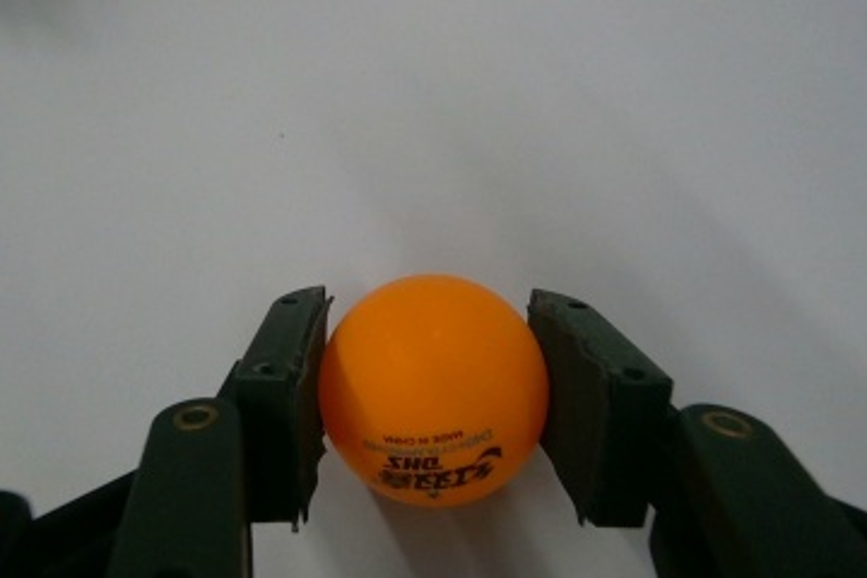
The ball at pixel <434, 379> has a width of 0.032m.
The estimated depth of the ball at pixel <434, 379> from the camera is 0.063m.
